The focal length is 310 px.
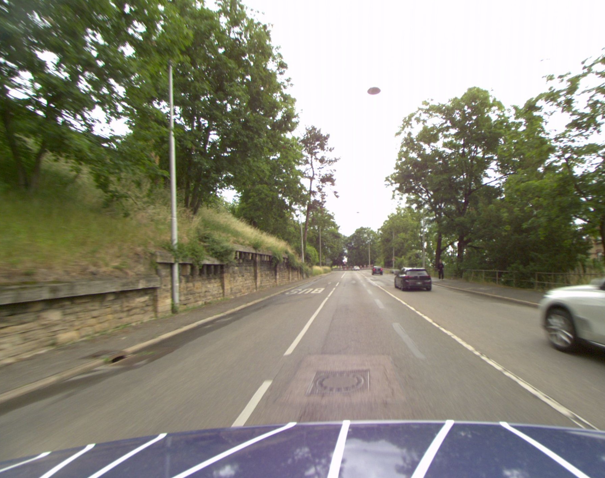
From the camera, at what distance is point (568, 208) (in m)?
11.5

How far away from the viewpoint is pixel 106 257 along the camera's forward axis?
853 cm

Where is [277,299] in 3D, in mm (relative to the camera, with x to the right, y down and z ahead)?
(-1197, 3365, 16862)

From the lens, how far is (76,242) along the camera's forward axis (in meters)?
8.14

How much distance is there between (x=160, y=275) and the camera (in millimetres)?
10100

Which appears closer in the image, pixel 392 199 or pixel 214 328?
pixel 214 328

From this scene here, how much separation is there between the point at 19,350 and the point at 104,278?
2238mm

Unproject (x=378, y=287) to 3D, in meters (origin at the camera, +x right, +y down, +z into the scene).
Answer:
(6.06, 3.85, 23.03)

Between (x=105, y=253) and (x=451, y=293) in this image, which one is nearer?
(x=105, y=253)

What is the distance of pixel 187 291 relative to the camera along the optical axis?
1154 centimetres

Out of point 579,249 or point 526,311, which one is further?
point 579,249

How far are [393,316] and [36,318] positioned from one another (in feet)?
28.8

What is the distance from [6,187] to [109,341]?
567 centimetres

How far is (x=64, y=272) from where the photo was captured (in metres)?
7.16

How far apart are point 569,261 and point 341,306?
37.6ft

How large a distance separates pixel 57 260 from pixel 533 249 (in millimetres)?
19016

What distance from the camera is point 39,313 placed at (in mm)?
6437

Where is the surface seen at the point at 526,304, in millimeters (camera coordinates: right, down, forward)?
(9036, 2595, 10910)

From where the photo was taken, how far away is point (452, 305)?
1220 centimetres

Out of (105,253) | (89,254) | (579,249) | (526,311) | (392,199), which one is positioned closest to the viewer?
(89,254)

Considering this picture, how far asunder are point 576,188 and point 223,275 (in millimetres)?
15693

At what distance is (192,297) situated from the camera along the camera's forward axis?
39.8 ft

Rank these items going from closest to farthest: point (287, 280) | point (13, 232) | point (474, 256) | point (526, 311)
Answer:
1. point (13, 232)
2. point (526, 311)
3. point (474, 256)
4. point (287, 280)
